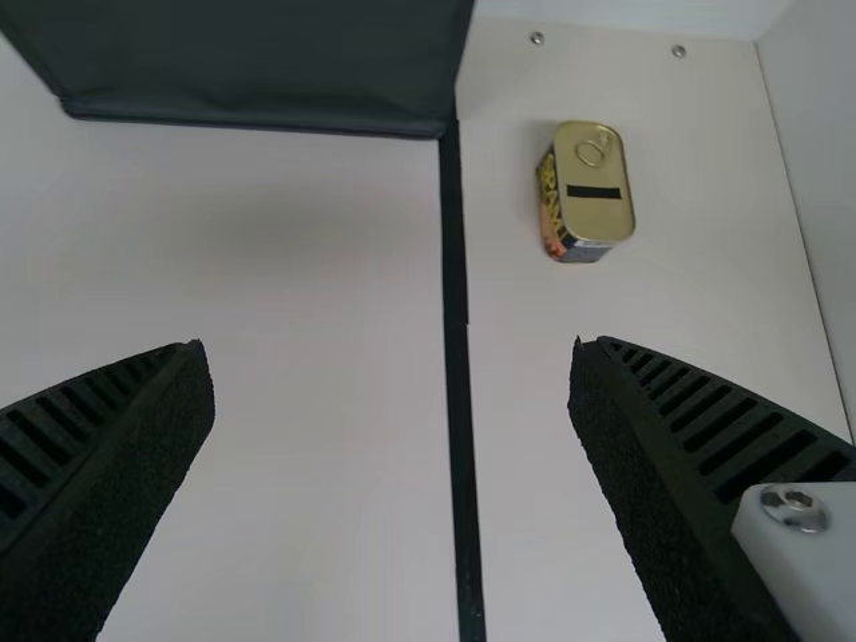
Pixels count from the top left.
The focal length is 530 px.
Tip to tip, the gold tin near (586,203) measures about 4 inches.
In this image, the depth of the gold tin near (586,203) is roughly 15 inches.
